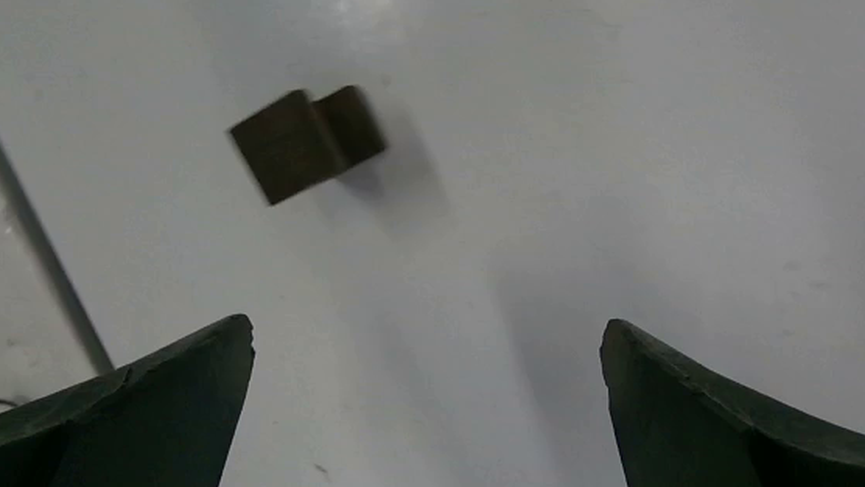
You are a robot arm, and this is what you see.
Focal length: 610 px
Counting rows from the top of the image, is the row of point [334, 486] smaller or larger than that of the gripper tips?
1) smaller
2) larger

2

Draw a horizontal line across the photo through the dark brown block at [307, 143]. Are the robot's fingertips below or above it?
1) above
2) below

2

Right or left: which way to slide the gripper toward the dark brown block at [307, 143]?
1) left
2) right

1

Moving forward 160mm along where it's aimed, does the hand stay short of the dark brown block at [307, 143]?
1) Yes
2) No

2

